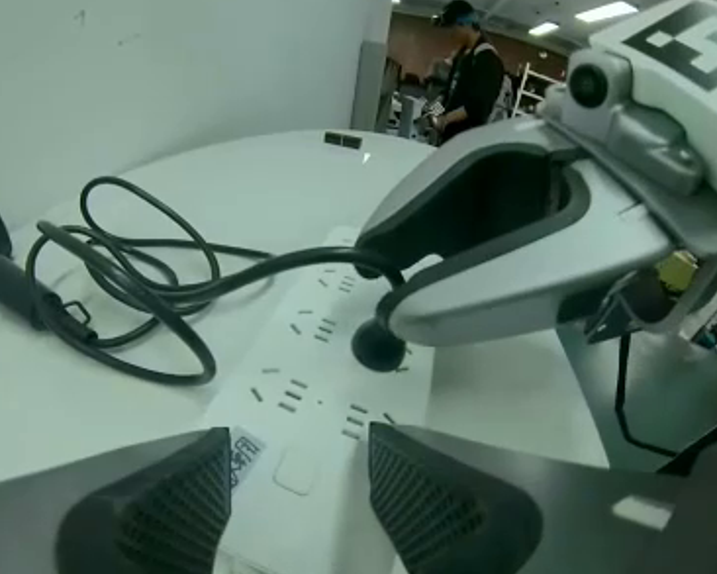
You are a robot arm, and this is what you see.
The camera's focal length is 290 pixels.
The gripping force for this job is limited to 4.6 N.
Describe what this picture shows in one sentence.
A robot gripper holds a black plug on a cable over a white power strip on a white table, with a second gripper's dark fingers in the foreground and a person in the background.
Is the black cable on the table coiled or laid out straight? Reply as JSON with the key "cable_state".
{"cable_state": "coiled"}
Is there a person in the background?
Yes, there is.
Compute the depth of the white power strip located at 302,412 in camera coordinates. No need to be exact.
114 mm.
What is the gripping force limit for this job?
The gripping force limit is 4.6 N.
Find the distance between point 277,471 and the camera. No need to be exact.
106 mm.
